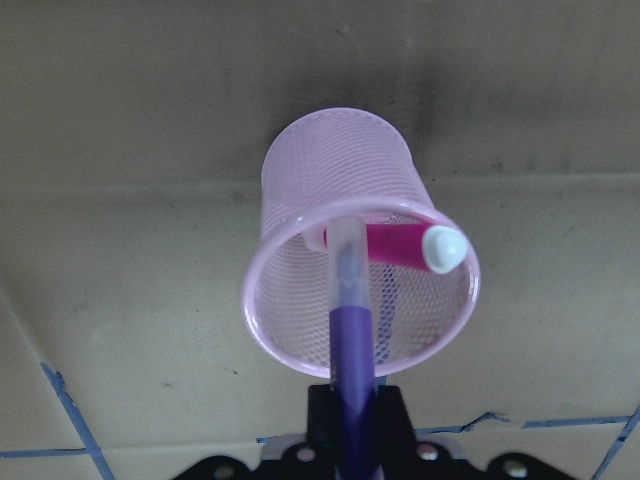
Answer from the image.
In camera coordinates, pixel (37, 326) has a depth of 30 centimeters.
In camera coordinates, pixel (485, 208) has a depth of 27 centimeters.
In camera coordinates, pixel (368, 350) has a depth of 15 centimeters.
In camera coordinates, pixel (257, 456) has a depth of 41 centimeters.
